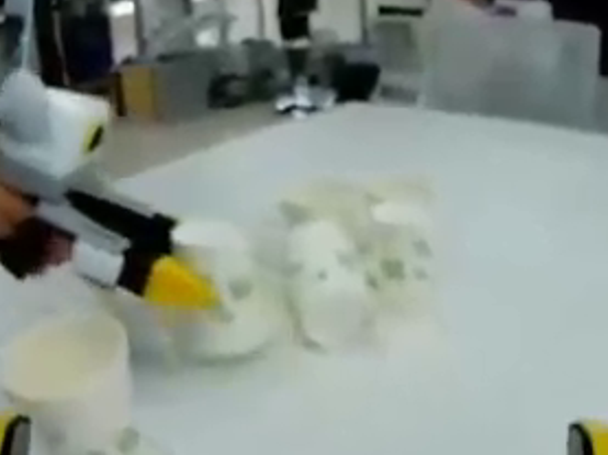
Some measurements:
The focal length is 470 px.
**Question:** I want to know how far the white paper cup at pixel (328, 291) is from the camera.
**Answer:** about 32.4 centimeters

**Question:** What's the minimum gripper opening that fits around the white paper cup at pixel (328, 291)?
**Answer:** about 5.6 centimeters

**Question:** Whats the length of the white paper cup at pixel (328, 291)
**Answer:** about 10.3 centimeters

